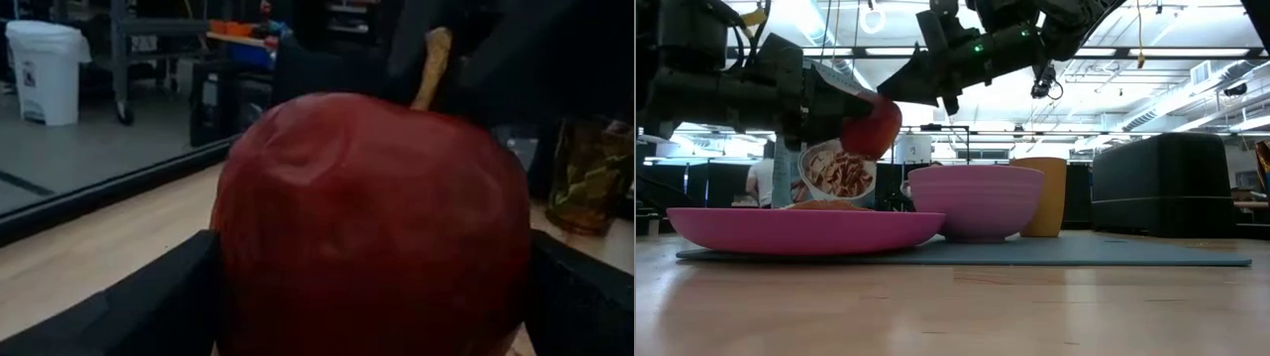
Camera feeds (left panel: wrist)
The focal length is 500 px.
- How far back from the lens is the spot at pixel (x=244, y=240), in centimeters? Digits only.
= 8.9
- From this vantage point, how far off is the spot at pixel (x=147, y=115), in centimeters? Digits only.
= 377.9
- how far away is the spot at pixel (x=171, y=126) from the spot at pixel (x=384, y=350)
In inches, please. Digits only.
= 144.8
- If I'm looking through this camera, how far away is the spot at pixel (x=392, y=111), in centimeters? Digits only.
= 9.3
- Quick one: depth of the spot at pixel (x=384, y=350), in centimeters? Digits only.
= 8.4
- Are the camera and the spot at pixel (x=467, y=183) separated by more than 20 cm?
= No
